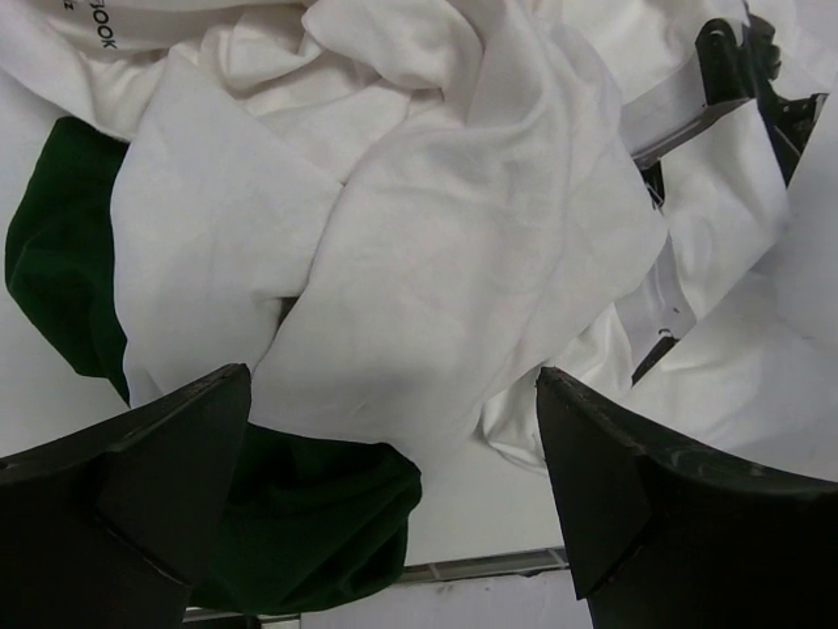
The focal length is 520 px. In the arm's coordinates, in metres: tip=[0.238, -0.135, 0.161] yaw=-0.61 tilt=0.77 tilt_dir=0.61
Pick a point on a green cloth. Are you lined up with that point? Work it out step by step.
Green cloth: at (312, 531)
Going straight down, the gripper lands at: (347, 334)
Offset right in the image ≈ -0.017 m
Offset up in the image ≈ -0.090 m
Image right, in the arm's axes = (cos(yaw), sin(yaw)) = (cos(-0.61), sin(-0.61)) = (0.820, -0.573)
Image up, in the arm's axes = (-sin(yaw), cos(yaw)) = (0.573, 0.820)
Move = offset right × image right + offset up × image up = -0.017 × (0.820, -0.573) + (-0.090) × (0.573, 0.820) = (-0.066, -0.064) m
New position = tip + move = (0.238, -0.135) + (-0.066, -0.064) = (0.172, -0.199) m
Length of the move = √((-0.066)² + (-0.064)²) = 0.092 m
Lined up (within 0.02 m)? 0.092 ≥ 0.02, so no
